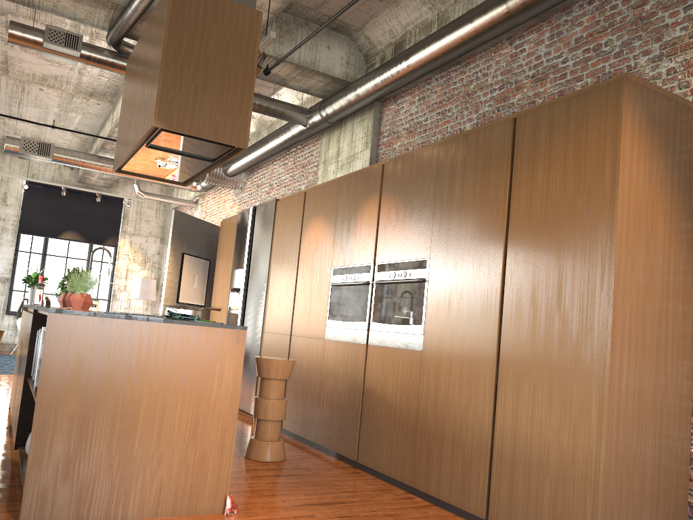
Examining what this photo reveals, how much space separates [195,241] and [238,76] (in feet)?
23.2

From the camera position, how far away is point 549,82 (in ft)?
17.8

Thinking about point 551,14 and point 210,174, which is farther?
point 210,174

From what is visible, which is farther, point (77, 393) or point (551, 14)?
point (551, 14)

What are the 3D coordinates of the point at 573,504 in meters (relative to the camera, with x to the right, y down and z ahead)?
(1.36, 1.35, 3.61)

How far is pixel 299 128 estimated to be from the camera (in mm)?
8984

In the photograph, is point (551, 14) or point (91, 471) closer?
point (91, 471)

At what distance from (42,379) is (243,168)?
8307 mm

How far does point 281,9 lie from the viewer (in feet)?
21.2

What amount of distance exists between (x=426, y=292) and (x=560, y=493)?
1.97 metres

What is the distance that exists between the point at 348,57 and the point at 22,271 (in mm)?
11754

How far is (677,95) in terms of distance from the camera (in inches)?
171

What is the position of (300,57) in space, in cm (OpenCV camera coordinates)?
(-60, -287, 776)

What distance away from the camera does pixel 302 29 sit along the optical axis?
779 cm

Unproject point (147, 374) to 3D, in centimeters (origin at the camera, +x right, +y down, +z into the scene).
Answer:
(-126, 60, 381)

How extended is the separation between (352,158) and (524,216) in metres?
4.34

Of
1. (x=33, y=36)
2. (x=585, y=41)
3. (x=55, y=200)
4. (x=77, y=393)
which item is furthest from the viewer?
(x=55, y=200)

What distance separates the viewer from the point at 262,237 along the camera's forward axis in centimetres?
853

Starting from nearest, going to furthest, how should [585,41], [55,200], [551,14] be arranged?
[585,41], [551,14], [55,200]

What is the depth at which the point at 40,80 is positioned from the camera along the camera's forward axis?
10.8 metres

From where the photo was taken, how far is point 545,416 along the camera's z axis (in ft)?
12.7

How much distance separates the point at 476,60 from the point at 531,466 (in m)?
4.31

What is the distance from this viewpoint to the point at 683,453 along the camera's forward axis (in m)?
3.85
